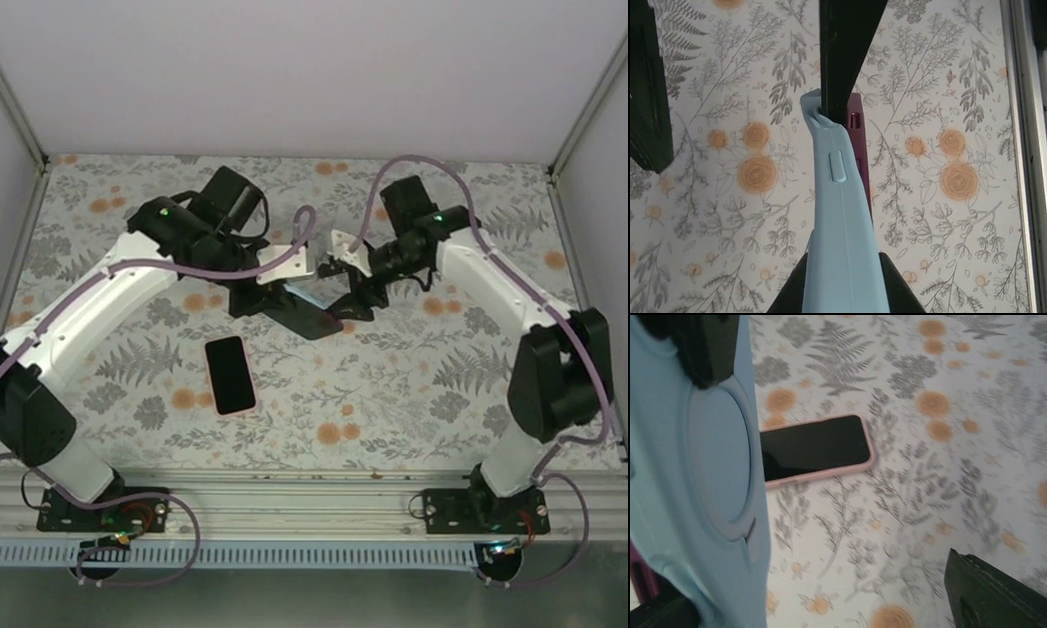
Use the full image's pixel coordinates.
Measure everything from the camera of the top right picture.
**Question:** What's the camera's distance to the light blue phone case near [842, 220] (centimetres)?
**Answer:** 7.4 centimetres

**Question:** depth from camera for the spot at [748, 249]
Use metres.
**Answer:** 0.314 metres

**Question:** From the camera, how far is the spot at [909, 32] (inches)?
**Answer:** 14.5 inches

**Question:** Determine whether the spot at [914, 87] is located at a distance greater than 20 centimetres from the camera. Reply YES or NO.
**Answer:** YES

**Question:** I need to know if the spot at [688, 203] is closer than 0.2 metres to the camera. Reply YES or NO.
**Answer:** NO

